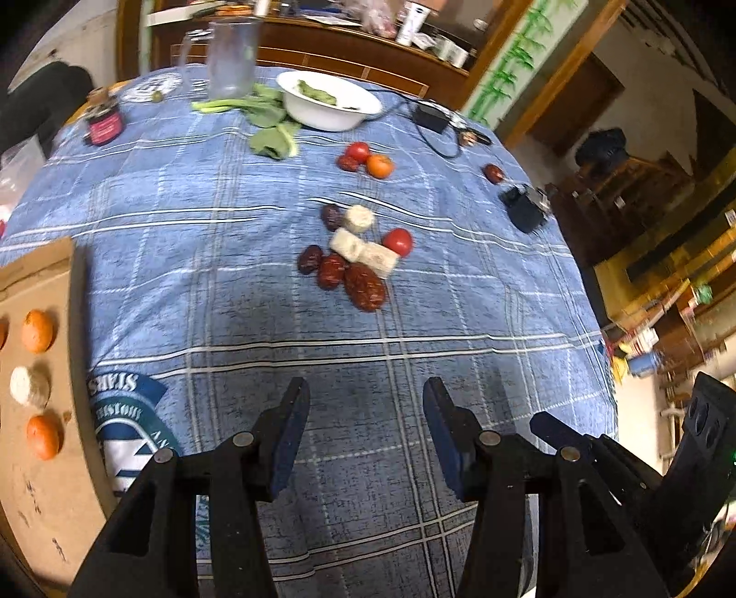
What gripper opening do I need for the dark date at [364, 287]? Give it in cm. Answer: 4.0 cm.
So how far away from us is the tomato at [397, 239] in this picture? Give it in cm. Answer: 25.6 cm.
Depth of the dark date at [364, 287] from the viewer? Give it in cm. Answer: 22.4 cm.
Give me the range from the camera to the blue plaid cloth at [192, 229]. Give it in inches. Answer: 8.5 in.
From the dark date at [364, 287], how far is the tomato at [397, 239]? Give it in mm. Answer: 65 mm.
